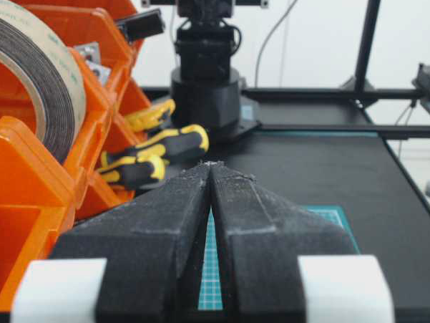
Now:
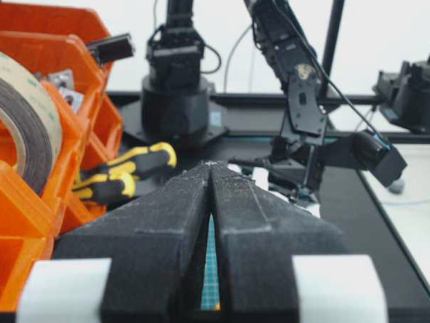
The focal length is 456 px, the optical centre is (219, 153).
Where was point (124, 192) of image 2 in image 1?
[153, 175]
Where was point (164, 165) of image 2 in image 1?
[196, 147]
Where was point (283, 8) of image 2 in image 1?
out of view
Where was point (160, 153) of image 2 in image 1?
[192, 135]
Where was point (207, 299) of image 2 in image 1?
hidden
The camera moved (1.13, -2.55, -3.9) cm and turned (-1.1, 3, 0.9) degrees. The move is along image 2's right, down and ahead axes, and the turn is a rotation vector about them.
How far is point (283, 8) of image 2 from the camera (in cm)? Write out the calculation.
In image 1: out of view, so can't triangulate
Depth ≈ 54.5 cm
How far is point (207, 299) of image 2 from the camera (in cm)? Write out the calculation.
In image 1: hidden, so can't triangulate
Depth ≈ 44.6 cm
